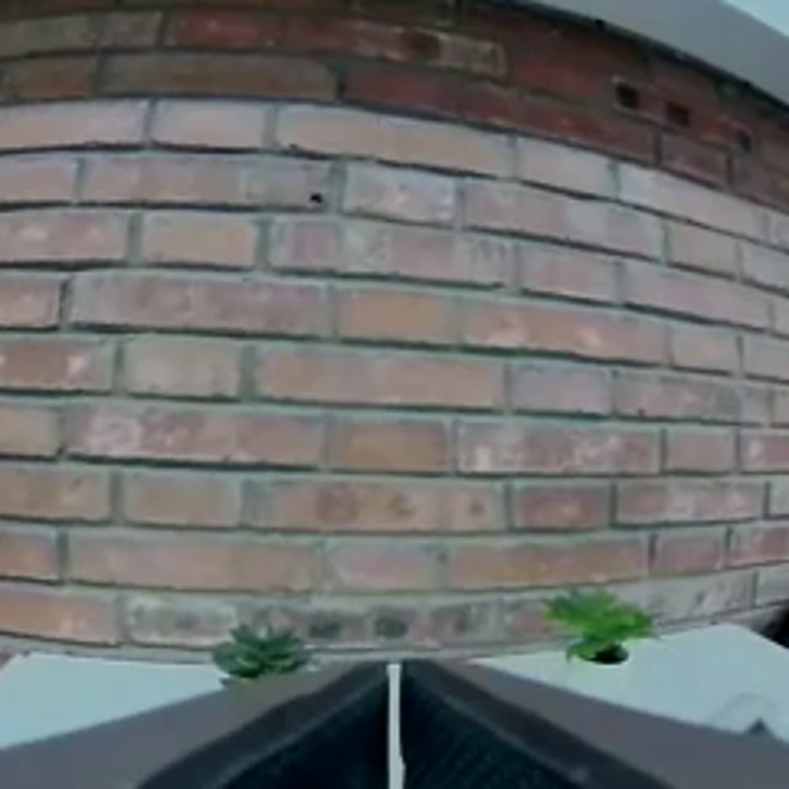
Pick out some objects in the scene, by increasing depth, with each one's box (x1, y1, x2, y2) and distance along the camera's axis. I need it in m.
- green potted plant: [213, 622, 314, 684]; 0.323 m
- green potted plant: [547, 589, 655, 665]; 0.371 m

